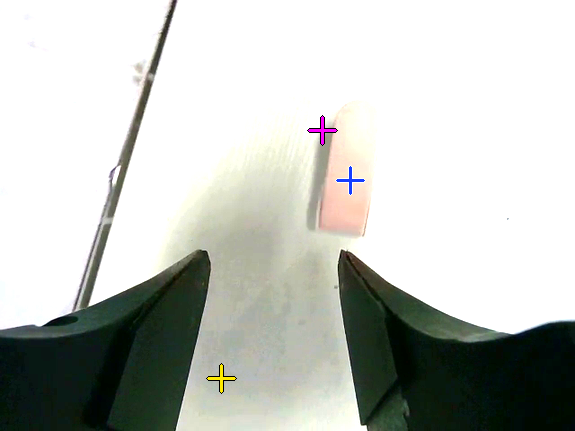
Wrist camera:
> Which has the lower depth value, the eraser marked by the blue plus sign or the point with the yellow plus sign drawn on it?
The eraser marked by the blue plus sign.
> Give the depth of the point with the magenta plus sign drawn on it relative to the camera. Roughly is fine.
199 mm.
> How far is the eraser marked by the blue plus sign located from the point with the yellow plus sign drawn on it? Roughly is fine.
142 mm.
